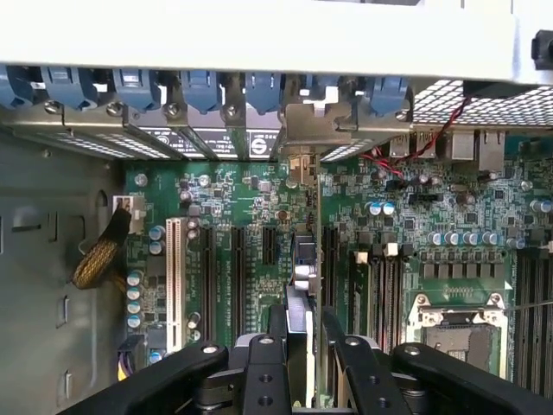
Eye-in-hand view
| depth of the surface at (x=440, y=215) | 23.8 cm |
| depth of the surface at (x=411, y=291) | 23.9 cm |
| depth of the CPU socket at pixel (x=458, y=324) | 23.9 cm |
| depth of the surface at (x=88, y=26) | 7.4 cm |
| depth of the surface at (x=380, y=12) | 7.9 cm |
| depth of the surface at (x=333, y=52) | 7.9 cm |
